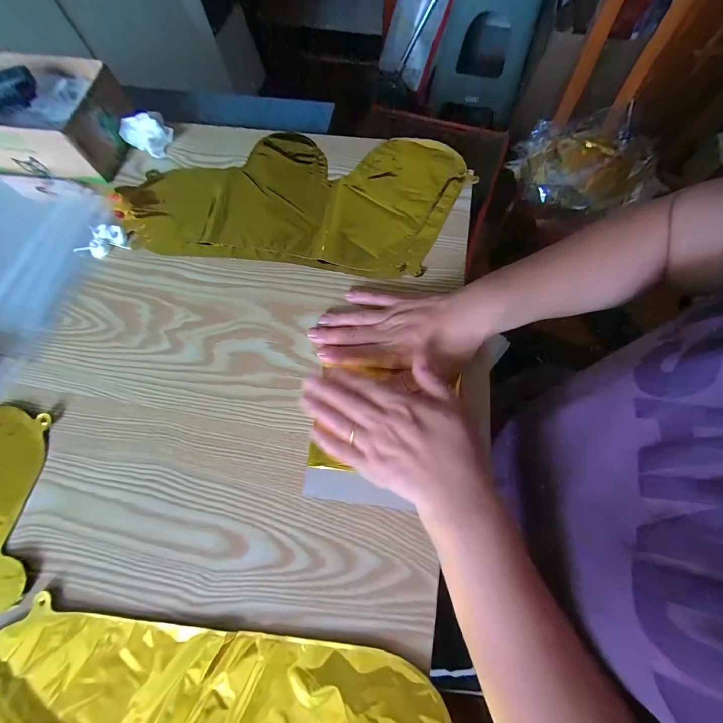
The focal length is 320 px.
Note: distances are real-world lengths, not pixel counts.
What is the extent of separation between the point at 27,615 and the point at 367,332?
369 millimetres

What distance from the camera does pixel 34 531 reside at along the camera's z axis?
11.49 inches

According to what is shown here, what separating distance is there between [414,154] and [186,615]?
0.544m

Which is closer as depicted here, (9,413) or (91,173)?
(9,413)

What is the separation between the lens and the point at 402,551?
10.62 inches

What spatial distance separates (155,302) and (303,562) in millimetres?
314

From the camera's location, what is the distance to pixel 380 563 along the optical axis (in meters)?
0.268

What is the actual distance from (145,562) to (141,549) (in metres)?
0.012

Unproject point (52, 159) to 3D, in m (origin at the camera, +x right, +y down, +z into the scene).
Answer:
(-0.388, -0.253, 0.407)

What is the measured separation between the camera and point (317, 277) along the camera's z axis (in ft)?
1.205

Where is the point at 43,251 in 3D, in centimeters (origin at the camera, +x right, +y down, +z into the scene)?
(-39.5, -13.6, 40.2)

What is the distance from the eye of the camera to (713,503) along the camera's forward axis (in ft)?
0.498

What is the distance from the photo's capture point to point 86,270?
0.385 m

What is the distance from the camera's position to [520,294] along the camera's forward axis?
0.280 m

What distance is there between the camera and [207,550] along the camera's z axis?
0.913 ft

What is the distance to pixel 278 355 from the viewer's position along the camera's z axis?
338mm

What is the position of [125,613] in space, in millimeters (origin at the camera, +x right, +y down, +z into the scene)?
(-192, 205, 263)

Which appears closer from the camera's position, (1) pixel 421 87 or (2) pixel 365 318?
(2) pixel 365 318

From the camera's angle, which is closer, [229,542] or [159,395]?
[229,542]

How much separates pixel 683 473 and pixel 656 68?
36.69 inches

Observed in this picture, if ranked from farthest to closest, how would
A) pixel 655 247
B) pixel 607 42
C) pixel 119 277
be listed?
pixel 607 42 > pixel 119 277 > pixel 655 247

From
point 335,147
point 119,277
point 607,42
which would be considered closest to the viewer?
point 119,277

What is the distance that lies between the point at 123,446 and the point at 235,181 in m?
0.340
